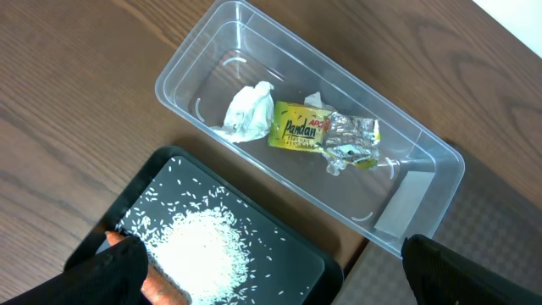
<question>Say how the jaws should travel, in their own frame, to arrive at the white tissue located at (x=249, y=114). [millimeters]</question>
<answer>28 millimeters left, 31 millimeters down, 241 millimeters forward</answer>
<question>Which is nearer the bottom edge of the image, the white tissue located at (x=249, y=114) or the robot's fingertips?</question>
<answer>the robot's fingertips</answer>
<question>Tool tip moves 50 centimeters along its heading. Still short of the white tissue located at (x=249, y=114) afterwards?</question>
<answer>no</answer>
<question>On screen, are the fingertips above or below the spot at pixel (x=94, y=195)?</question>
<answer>below</answer>
